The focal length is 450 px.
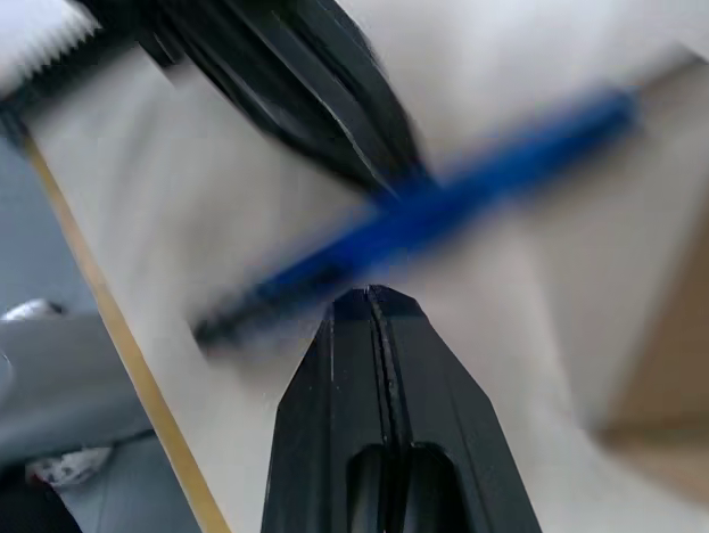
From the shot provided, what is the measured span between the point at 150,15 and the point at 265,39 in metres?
0.038

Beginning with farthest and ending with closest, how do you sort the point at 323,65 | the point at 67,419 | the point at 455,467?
the point at 67,419 → the point at 323,65 → the point at 455,467

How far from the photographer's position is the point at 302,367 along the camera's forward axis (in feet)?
0.239

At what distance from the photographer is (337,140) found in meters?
0.096

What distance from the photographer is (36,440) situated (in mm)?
278

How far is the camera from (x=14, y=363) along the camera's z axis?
10.77 inches

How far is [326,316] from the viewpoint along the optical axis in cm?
8.0

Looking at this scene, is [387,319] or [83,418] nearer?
[387,319]

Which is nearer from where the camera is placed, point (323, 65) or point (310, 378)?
point (310, 378)

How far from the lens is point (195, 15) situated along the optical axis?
102mm

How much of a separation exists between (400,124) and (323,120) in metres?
0.017

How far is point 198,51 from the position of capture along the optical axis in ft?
0.339

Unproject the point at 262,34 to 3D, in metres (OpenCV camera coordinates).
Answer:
(-0.020, -0.050, 0.096)

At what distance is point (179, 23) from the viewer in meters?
0.104

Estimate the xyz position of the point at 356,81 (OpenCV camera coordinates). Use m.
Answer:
(0.000, -0.040, 0.095)

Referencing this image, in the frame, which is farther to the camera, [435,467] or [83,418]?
[83,418]

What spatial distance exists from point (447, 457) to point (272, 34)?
0.290 ft

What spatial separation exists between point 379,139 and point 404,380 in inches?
2.12

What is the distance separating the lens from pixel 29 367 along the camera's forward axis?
0.922ft

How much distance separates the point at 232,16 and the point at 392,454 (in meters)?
0.094

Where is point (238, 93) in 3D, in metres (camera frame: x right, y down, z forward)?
(-0.027, -0.040, 0.101)

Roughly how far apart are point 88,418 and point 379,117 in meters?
0.318

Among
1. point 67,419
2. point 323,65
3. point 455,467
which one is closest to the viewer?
point 455,467
